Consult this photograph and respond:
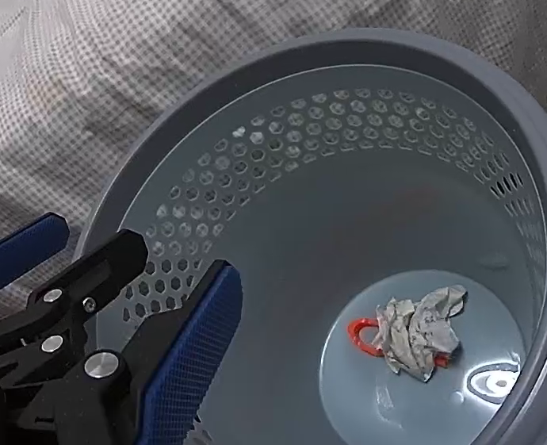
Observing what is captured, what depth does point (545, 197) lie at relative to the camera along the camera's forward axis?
0.154 meters

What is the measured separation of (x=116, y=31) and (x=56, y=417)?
0.327 meters

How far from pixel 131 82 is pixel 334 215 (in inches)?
7.33

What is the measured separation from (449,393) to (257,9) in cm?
33.5

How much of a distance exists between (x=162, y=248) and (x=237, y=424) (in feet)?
0.435

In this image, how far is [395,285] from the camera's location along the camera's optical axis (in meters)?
0.443

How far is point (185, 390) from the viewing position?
9.6 cm

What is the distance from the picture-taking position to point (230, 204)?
34.3 cm

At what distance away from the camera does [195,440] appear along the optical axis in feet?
0.863

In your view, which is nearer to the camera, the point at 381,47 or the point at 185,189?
the point at 381,47

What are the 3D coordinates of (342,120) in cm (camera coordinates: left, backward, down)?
(-4.4, -30.2, -6.5)

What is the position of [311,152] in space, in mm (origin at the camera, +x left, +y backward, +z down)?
(-25, -329, -47)

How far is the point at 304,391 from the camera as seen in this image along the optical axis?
16.40 inches

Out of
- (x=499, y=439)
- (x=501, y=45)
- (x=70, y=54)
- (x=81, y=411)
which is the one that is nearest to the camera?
(x=81, y=411)

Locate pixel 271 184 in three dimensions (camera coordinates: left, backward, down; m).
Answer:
(0.001, -0.347, -0.027)

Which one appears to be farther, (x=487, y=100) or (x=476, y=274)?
(x=476, y=274)

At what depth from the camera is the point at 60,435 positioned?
0.071 m

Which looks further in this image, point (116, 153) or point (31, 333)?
point (116, 153)

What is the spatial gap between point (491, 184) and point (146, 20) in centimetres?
26.8

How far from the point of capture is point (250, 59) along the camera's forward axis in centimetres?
28.0

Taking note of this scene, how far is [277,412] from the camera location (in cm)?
38.5

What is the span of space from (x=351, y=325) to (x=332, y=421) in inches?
3.60

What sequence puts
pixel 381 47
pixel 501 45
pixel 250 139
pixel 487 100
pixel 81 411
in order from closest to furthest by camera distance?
1. pixel 81 411
2. pixel 487 100
3. pixel 381 47
4. pixel 250 139
5. pixel 501 45
